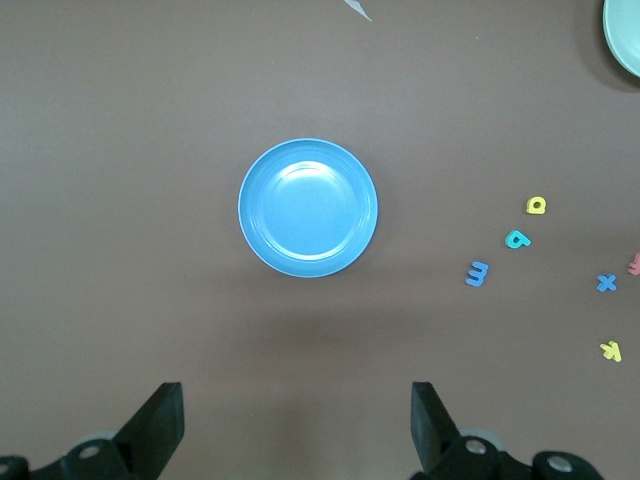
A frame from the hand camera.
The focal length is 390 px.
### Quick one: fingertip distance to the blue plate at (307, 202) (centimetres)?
Estimated at 42.0 centimetres.

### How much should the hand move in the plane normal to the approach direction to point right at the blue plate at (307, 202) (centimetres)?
It's 1.3 centimetres to the left and 8.8 centimetres up.

